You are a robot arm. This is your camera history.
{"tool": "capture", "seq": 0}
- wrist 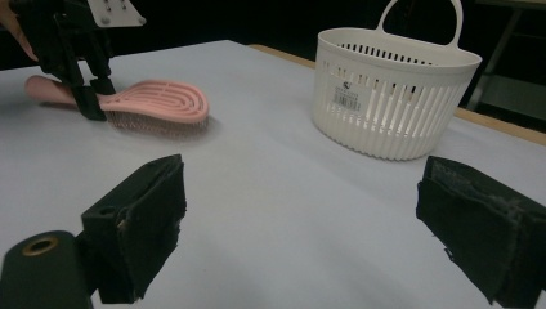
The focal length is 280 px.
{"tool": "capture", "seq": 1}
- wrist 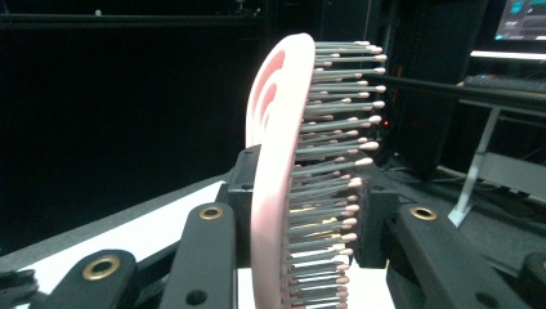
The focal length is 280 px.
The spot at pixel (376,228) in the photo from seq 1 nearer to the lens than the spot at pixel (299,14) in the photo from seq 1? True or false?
True
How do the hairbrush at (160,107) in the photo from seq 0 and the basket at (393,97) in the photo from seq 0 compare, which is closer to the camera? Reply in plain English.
In the comparison between the hairbrush at (160,107) in the photo from seq 0 and the basket at (393,97) in the photo from seq 0, the closer to the camera is the basket.
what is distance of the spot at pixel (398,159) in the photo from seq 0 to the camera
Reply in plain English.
Relative to the camera, the spot at pixel (398,159) in the photo from seq 0 sits at a depth of 28.7 cm.
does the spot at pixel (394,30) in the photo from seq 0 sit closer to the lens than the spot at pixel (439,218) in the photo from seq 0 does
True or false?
False
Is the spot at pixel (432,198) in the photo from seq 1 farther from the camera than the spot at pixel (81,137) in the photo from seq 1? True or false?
True
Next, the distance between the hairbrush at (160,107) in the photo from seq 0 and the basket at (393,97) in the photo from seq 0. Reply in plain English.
Straight-line distance, the hairbrush at (160,107) in the photo from seq 0 to the basket at (393,97) in the photo from seq 0: 23.3 cm.
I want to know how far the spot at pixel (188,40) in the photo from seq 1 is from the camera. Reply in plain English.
The distance from the camera to the spot at pixel (188,40) in the photo from seq 1 is 120.9 cm.
